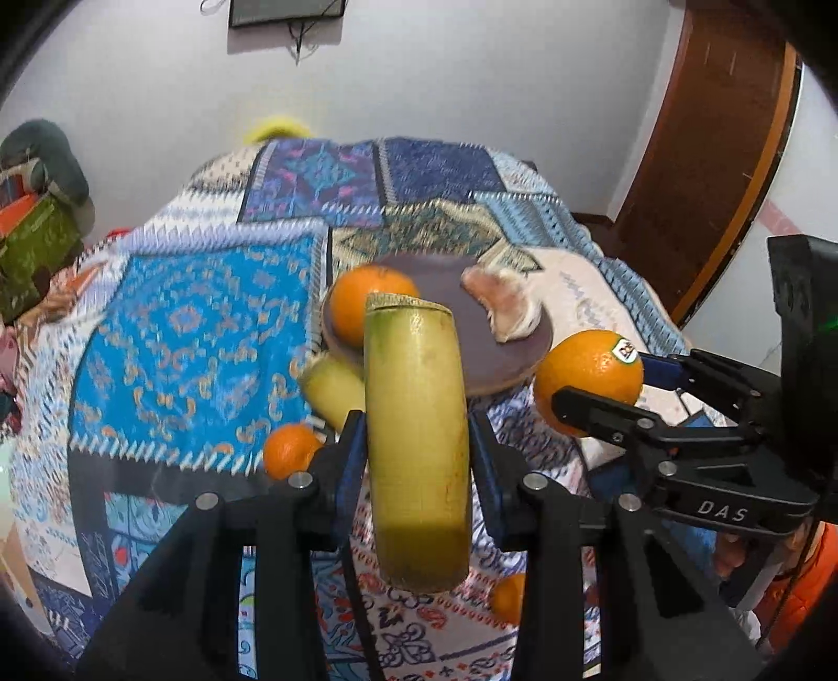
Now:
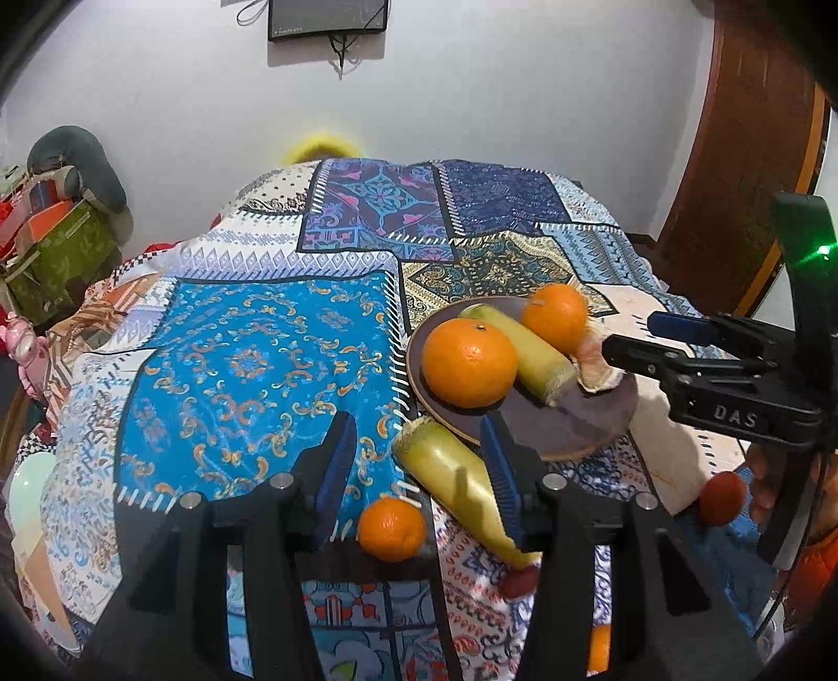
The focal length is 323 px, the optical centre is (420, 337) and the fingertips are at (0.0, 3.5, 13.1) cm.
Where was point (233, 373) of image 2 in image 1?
[171, 327]
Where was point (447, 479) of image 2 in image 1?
[342, 410]
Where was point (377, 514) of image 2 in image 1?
[276, 437]
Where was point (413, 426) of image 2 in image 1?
[313, 361]
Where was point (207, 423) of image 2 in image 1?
[146, 371]
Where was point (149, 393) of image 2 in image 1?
[100, 348]
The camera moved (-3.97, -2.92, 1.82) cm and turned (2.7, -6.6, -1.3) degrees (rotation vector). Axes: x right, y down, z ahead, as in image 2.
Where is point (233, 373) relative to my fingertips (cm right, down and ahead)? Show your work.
Match in image 1: (171, 327)
Lens distortion: too large to triangulate
Depth ≈ 21.1 cm
Right of the camera ≈ -13.9 cm
Down from the camera ≈ 2.6 cm
From the fingertips = (right, down, depth) - fingertips = (-13.9, 2.6, 21.1) - (0.0, 3.5, 13.1) = (-13.9, -0.9, 8.0) cm
Between the fingers? no
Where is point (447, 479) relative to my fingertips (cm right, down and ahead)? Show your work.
Match in image 1: (342, 410)
Lens distortion: small
With the camera's turn undone = (342, 410) rotated by (-2.7, 6.6, 1.3) degrees = (378, 423)
Disparity in x = 378 - 447 = -69 px
Pixels from centre = 378 - 420 = -42 px
Depth = (focal length × move right - pixels from centre × move ahead) / disparity = (323 × (-3.97) - (-42) × 1.82) / (-69) = (-1282.31 - (-76.44)) / (-69) = -1205.87 / (-69) = 17.5 cm
Right of the camera ≈ 1.5 cm
Down from the camera ≈ 8.2 cm
From the fingertips = (right, down, depth) - fingertips = (1.5, 8.2, 17.5) - (0.0, 3.5, 13.1) = (1.5, 4.7, 4.4) cm
Between the fingers? no
